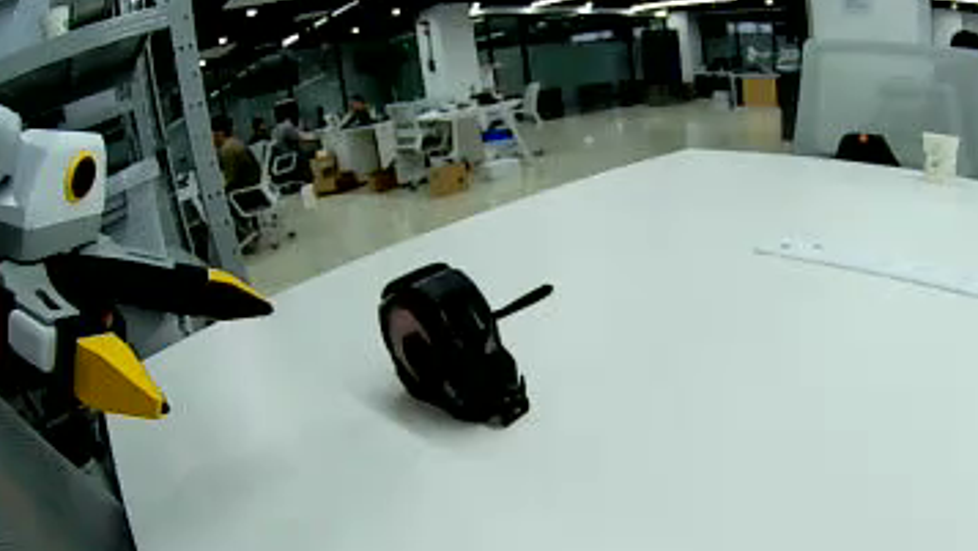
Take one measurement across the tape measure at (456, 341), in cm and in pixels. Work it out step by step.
Real span ≈ 8.5 cm
Opposite edges: (442, 411), (470, 276)
Span in pixels = √((470 - 442)² + (411 - 276)²) = 138 px
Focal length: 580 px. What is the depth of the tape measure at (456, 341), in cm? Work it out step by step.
Distance from the camera = focal length × real span / span in pixels = 580 × 8.5 / 138 = 35.7 cm
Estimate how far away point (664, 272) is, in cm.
53.3
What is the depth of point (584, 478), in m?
0.28
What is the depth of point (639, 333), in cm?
42.5
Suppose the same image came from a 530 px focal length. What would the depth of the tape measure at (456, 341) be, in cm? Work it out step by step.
Distance from the camera = focal length × real span / span in pixels = 530 × 8.5 / 138 = 32.6 cm
